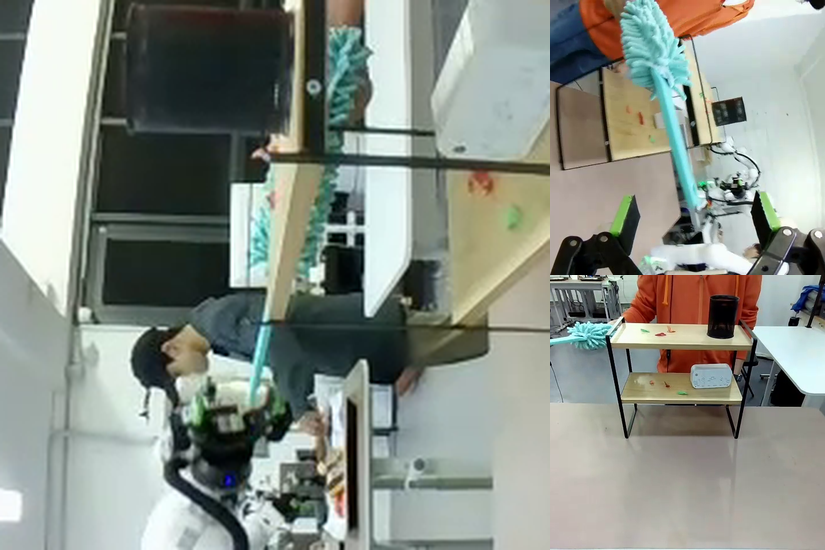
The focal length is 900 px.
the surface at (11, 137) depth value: 570 cm
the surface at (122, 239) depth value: 602 cm
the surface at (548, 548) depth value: 106 cm
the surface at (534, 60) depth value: 55 cm
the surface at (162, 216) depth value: 605 cm
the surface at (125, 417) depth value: 574 cm
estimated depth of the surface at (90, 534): 558 cm
